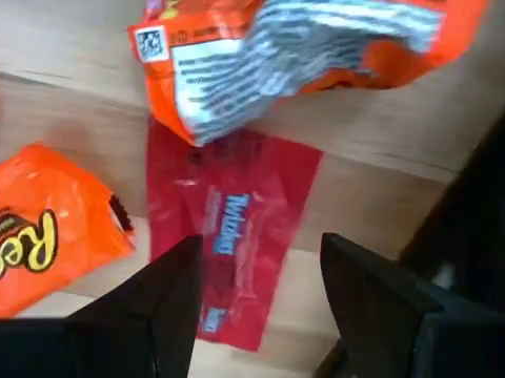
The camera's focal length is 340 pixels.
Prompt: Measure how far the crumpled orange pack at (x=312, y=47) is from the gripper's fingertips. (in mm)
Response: 60

